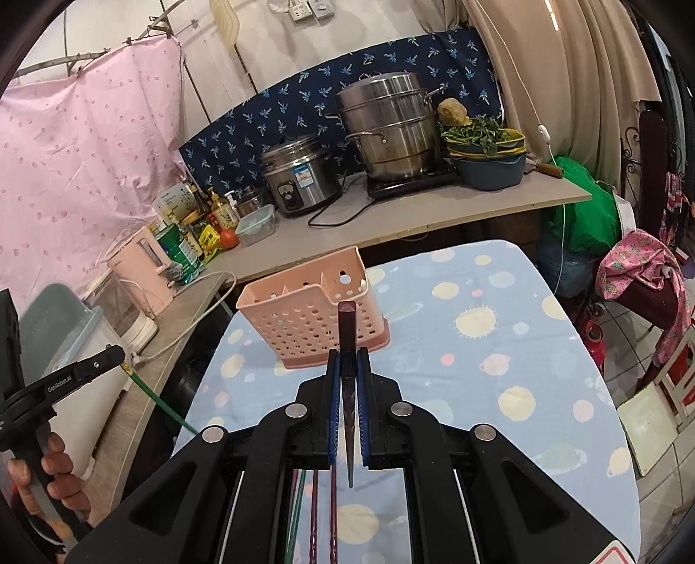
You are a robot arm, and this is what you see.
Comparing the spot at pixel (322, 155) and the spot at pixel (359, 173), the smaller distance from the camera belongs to the spot at pixel (322, 155).
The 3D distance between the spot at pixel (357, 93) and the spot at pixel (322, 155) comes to 28 centimetres.
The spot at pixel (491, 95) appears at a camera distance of 70 centimetres.
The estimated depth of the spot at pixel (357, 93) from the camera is 59 centimetres.
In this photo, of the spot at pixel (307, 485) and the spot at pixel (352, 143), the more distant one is the spot at pixel (352, 143).
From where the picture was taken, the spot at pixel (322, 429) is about 7 centimetres away.
